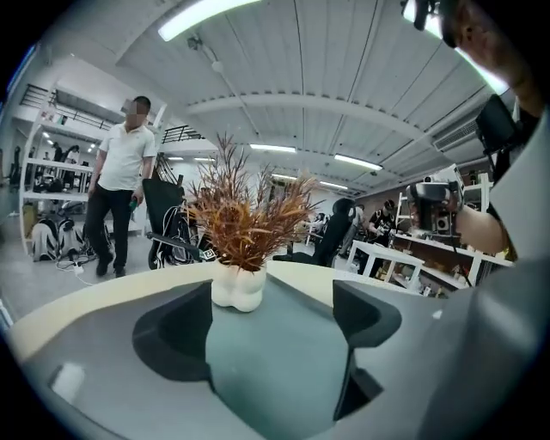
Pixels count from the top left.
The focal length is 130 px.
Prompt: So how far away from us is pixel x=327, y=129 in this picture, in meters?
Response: 2.378 meters

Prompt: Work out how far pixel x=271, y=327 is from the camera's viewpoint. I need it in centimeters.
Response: 17.0 centimeters

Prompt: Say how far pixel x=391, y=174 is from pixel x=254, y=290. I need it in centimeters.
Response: 497.1 centimeters

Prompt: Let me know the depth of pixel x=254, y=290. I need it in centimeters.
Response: 19.3 centimeters

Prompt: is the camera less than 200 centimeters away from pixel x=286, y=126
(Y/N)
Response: N

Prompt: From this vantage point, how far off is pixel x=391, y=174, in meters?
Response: 3.138 meters

